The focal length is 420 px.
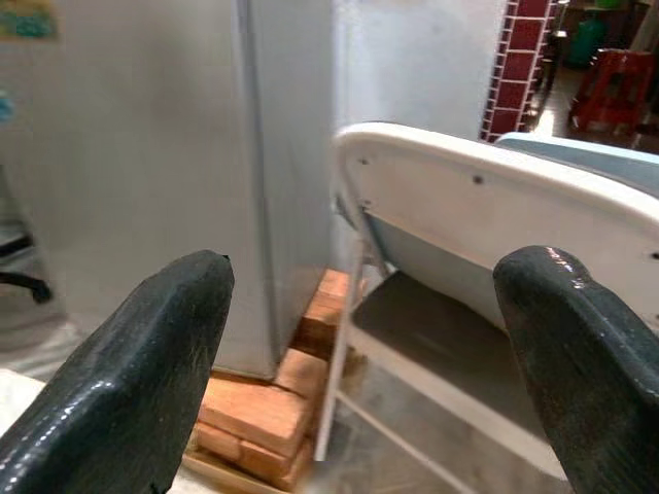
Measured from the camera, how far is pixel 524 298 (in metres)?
0.086

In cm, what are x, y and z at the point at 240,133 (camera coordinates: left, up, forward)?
(10.9, 14.4, 54.3)

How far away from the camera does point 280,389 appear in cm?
81.4

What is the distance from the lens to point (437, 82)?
0.812 metres

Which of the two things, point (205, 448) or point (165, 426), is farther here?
point (205, 448)

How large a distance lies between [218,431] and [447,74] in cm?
82.4

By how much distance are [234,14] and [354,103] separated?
467mm

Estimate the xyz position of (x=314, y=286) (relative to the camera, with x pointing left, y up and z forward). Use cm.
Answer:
(2.2, -10.3, 99.0)

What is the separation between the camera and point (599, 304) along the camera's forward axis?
6.9 centimetres

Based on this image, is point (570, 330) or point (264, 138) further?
point (264, 138)

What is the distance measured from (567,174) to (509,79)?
1.714ft

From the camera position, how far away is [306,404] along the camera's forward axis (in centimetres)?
79.4

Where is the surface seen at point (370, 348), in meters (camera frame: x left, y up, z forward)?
(-0.073, -0.165, 0.648)

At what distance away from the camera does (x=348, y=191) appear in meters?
0.563

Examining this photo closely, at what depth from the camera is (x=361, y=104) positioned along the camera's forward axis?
89.6cm

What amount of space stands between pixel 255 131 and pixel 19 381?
0.996 metres

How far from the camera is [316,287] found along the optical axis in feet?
3.287

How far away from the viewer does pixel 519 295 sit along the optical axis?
8.8cm

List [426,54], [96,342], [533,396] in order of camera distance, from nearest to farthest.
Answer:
[96,342] → [533,396] → [426,54]

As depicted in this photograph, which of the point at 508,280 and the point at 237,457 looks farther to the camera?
the point at 237,457

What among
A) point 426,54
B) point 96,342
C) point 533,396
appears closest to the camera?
point 96,342

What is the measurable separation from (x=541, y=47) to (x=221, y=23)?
1.807 feet

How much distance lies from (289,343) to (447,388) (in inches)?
15.77
